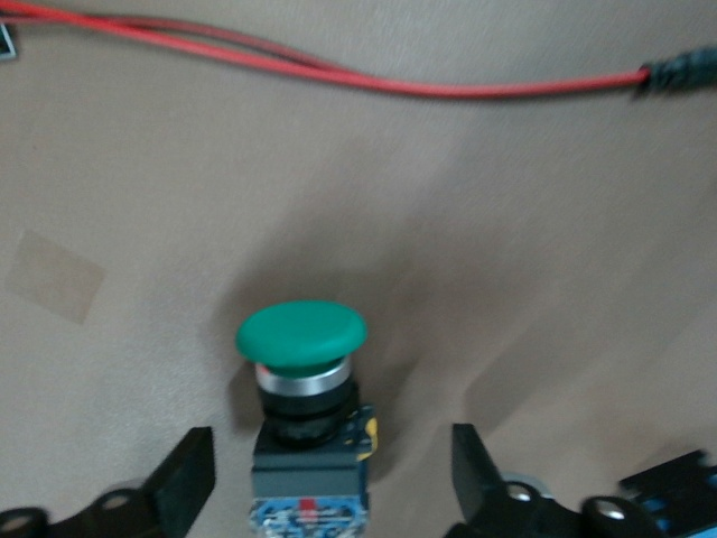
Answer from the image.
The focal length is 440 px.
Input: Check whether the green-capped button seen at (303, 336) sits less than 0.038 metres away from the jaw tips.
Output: No
